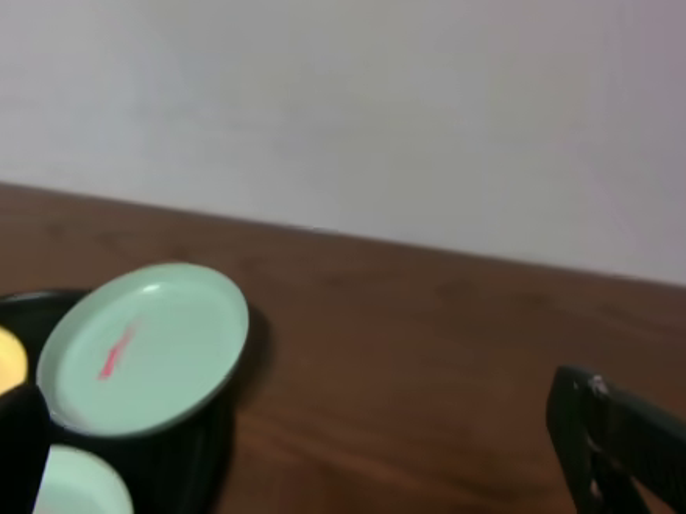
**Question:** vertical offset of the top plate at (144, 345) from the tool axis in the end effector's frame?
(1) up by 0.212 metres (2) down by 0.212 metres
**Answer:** 2

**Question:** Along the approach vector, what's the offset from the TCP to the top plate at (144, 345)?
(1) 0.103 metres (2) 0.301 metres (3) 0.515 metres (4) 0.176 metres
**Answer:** 2

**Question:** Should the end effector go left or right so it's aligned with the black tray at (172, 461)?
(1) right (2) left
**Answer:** 2

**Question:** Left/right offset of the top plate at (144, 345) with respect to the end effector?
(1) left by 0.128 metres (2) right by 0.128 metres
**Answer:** 1

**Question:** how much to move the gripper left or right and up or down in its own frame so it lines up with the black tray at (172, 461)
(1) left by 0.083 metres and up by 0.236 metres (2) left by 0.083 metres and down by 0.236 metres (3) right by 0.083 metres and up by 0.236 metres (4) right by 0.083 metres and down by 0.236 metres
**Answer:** 2

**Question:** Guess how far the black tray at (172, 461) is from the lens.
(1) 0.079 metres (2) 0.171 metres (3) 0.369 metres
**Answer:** 3

